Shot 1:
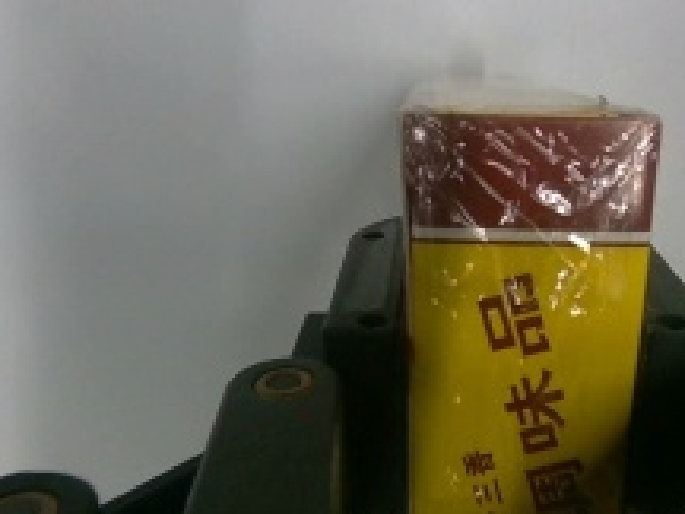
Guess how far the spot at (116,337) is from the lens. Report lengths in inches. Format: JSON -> {"estimate_in": 8.8}
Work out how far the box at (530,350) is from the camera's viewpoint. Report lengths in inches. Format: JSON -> {"estimate_in": 2.5}
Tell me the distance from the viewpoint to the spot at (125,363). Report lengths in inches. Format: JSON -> {"estimate_in": 8.9}
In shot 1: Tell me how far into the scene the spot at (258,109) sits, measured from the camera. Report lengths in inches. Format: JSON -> {"estimate_in": 7.9}
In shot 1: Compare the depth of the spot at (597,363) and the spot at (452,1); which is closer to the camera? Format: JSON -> {"estimate": "spot at (597,363)"}
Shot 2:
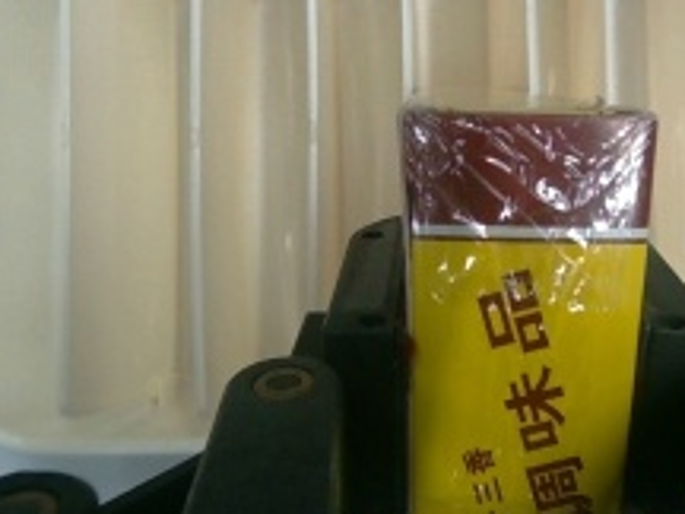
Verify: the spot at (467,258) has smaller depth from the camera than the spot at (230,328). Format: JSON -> {"estimate": true}
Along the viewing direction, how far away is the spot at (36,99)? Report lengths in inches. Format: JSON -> {"estimate_in": 7.7}
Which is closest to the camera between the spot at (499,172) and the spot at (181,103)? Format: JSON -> {"estimate": "spot at (499,172)"}
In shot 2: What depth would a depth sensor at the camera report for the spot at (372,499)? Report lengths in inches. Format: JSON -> {"estimate_in": 3.1}
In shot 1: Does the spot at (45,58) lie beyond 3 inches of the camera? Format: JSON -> {"estimate": true}
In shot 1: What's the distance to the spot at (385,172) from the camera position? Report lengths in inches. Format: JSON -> {"estimate_in": 7.9}
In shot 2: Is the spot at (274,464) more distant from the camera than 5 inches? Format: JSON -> {"estimate": false}
